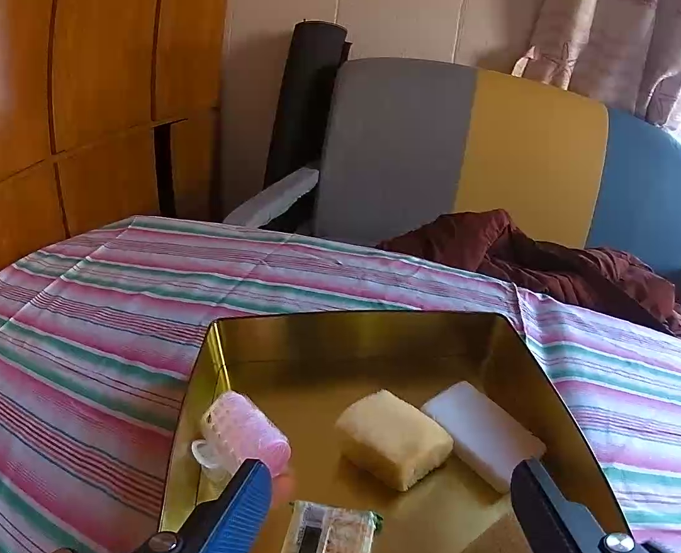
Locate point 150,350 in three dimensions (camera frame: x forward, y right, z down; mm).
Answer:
(370, -202, 67)

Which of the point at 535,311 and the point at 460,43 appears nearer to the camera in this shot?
the point at 535,311

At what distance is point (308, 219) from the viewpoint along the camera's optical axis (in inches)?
44.66

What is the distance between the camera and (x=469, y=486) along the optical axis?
0.237 meters

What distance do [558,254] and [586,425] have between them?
0.398 metres

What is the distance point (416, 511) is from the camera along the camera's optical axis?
0.727ft

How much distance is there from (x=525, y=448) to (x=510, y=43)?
1.240 meters

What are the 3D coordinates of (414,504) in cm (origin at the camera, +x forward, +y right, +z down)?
(22.6, 4.8, 15.4)

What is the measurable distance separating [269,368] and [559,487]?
0.885 ft

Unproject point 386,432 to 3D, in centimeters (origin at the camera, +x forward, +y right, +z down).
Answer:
(24.2, 3.0, 10.4)

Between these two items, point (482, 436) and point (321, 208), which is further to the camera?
point (321, 208)

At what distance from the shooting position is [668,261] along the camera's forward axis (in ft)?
2.711

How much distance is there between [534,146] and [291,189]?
2.045 ft

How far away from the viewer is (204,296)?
460 mm

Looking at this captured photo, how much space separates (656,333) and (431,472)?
0.476 m

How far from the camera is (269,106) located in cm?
130.1

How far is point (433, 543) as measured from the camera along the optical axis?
20.0cm

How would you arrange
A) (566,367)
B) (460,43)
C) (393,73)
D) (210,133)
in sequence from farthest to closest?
1. (210,133)
2. (460,43)
3. (393,73)
4. (566,367)

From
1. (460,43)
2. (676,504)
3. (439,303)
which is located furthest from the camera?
(460,43)

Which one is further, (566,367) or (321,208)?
(321,208)

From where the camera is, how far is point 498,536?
15.1cm

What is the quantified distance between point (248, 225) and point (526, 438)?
2.017 feet

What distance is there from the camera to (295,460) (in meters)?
0.259
